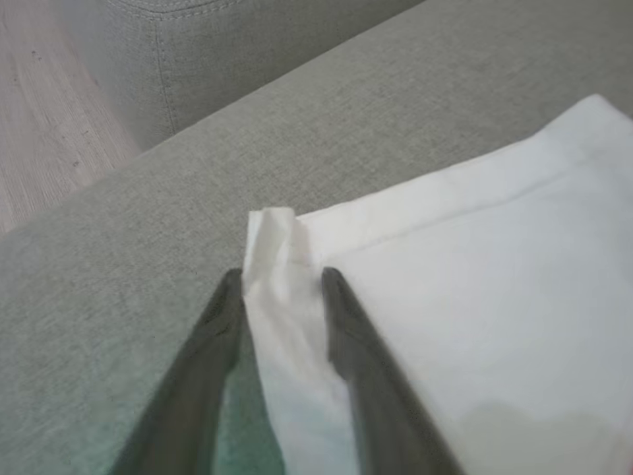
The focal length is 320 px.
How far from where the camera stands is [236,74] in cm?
25.3

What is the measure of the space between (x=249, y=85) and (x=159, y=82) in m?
0.07

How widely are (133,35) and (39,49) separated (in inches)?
26.39

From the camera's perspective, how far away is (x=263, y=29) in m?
0.24

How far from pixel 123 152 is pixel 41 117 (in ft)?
0.69

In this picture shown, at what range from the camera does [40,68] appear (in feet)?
2.02

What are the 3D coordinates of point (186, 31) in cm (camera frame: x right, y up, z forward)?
(-9.3, 14.8, 22.5)

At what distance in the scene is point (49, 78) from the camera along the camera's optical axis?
606 mm

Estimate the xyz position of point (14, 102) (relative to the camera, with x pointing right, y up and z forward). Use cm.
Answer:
(-60.8, 27.6, 58.1)

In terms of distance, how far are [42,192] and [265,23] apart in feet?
1.71

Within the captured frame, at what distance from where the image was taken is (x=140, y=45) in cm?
23.1

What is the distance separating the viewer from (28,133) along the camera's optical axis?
0.56 meters

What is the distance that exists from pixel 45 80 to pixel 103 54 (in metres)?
0.54

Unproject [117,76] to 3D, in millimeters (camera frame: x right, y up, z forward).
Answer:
(-170, 140, 262)

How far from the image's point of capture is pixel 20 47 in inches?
25.09

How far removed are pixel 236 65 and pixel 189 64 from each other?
35mm

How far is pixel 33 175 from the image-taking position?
523 millimetres

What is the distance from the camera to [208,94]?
25.4cm
